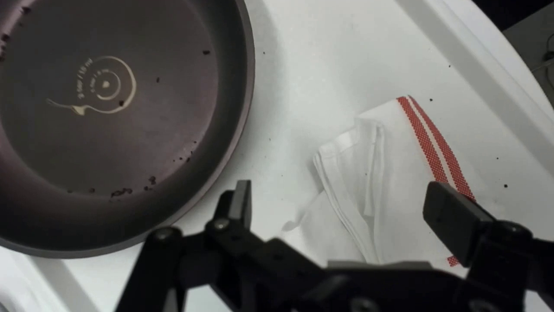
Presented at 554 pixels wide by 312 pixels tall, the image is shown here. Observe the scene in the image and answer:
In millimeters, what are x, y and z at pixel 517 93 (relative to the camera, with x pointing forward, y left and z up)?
(278, -209, 56)

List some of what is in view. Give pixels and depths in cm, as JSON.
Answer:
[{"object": "white tray", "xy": [320, 56], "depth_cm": 31.0}, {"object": "black pan", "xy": [172, 129], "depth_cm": 31.1}]

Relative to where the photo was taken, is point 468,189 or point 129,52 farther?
point 129,52

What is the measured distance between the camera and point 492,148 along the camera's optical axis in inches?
11.70

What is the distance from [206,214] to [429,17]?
282 millimetres

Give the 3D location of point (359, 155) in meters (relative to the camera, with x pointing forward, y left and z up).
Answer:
(0.277, -0.072, 0.001)

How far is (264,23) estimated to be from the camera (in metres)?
0.31

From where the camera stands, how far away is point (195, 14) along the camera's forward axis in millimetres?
312

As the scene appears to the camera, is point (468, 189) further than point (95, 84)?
No

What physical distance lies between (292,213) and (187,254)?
0.683ft

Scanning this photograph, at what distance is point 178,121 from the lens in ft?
1.02

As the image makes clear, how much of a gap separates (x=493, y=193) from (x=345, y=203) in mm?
141

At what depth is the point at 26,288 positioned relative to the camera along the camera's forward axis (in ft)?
1.04

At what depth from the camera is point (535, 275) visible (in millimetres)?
115

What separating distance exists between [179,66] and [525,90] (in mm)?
317

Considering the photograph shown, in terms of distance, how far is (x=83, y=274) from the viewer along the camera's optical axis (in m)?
0.32

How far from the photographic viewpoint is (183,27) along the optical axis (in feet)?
1.03
